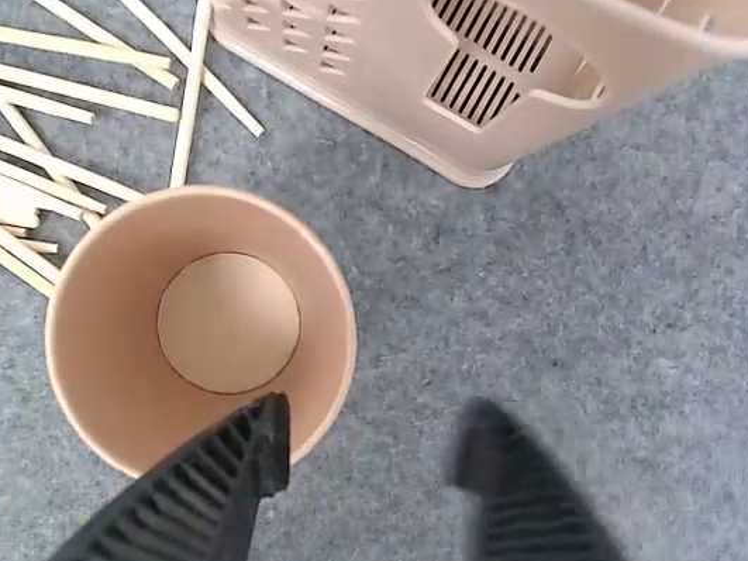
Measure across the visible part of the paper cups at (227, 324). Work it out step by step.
True size ≈ 8.0 cm
Opposite edges: (47, 342), (352, 312)
Size in the image = √((352 − 47)² + (342 − 312)²) = 306 px
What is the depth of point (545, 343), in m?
0.28
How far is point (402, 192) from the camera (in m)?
0.27
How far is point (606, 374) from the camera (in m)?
0.28
